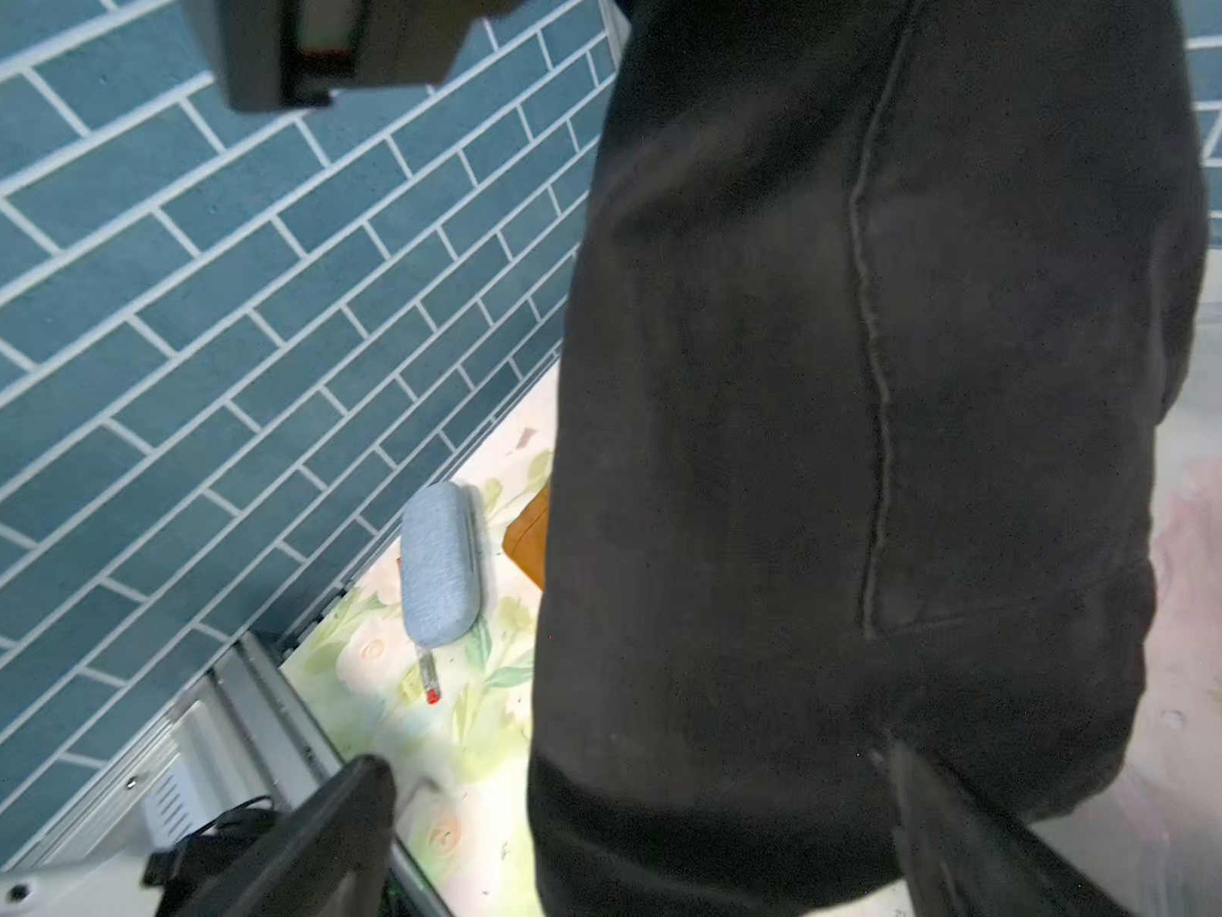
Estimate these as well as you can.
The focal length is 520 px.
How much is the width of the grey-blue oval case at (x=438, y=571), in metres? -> About 0.073 metres
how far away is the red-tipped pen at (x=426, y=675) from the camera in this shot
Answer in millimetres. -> About 418 millimetres
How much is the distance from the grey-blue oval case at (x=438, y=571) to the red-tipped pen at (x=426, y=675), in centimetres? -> About 7.7 centimetres
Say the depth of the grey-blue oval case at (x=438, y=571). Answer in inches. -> About 17.2 inches
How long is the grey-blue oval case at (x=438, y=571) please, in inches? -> About 6.1 inches
